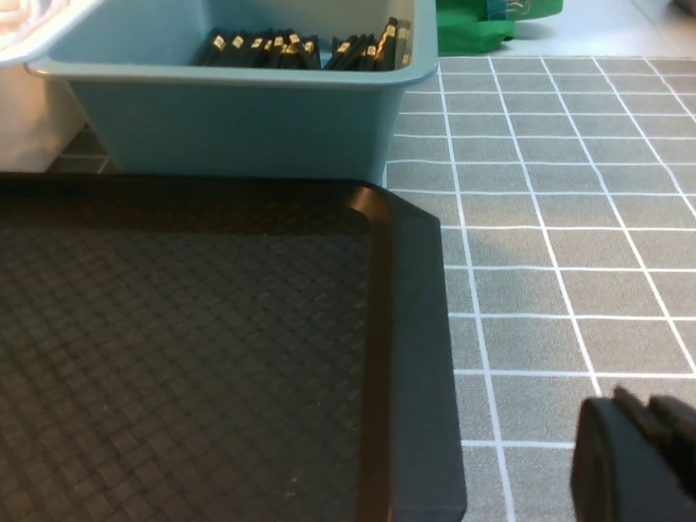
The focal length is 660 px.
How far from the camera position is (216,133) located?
0.401m

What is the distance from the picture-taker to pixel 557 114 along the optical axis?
0.522m

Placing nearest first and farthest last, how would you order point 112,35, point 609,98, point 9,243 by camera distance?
point 9,243
point 112,35
point 609,98

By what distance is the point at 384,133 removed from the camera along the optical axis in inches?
15.50

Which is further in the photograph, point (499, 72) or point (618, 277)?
point (499, 72)

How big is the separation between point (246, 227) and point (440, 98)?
23.6cm

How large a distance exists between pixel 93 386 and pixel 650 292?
28.6 cm

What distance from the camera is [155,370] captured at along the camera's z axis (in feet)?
1.017

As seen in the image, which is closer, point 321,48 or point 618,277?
point 618,277

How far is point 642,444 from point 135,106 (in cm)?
35.6

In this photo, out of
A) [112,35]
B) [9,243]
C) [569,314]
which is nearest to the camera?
[569,314]

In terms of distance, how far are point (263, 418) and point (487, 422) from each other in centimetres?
9.8

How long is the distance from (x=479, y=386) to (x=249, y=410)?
0.106 m

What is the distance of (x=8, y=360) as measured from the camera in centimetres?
31.8

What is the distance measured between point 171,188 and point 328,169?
0.099 meters

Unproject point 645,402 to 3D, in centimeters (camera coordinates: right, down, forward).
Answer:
(13.7, 6.5, 29.4)

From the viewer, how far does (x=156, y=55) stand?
1.696 ft

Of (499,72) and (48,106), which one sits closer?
(48,106)

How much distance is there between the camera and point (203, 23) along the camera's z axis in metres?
0.611

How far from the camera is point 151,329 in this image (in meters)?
0.331

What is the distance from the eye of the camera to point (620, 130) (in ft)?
1.639

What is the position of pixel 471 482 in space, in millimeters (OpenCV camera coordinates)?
(50, 91, 265)

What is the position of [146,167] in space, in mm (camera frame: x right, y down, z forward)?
(-128, -60, 431)
